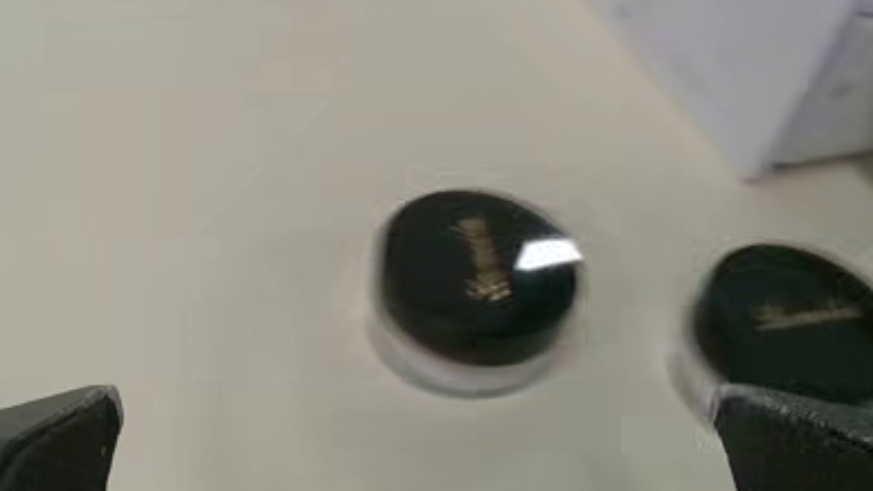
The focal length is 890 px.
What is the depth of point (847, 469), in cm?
7.7
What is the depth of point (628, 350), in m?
0.252
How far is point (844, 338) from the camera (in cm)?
22.1
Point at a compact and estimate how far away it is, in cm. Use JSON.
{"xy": [475, 278], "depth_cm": 22.5}
